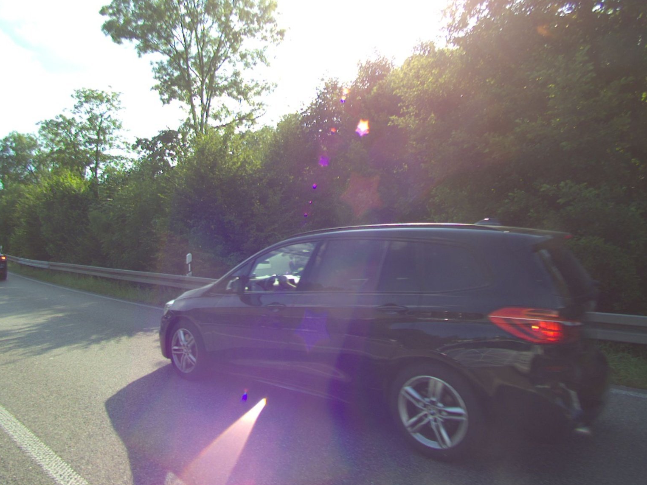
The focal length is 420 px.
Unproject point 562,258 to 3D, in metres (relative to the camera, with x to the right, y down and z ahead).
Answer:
(1.43, 0.09, 2.67)

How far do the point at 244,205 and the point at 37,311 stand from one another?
569 centimetres

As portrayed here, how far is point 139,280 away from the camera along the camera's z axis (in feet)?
38.7

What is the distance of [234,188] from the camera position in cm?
1198

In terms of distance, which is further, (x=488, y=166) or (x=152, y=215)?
(x=152, y=215)

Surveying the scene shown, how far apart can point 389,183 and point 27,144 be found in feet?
168

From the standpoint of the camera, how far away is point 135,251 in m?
15.2

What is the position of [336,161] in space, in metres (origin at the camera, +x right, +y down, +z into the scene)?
(0.41, -2.65, 14.34)

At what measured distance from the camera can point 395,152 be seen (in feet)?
41.7

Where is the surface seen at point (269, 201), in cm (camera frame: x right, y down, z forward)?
(-151, -110, 1160)

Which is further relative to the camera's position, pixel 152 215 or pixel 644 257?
pixel 152 215

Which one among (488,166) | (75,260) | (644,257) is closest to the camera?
(644,257)

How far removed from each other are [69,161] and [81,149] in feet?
13.7

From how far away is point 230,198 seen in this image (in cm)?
1200

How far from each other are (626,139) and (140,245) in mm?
14159

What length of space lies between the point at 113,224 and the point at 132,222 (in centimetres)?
67

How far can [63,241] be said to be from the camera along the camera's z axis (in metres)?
19.8

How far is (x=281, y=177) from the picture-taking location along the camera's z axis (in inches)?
592

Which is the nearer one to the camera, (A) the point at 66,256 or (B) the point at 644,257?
(B) the point at 644,257

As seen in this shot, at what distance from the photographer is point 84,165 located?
36940 millimetres

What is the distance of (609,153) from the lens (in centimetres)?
733

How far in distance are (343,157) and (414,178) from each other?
7.84 ft

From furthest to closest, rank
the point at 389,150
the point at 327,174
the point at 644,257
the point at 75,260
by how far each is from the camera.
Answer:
the point at 75,260, the point at 327,174, the point at 389,150, the point at 644,257
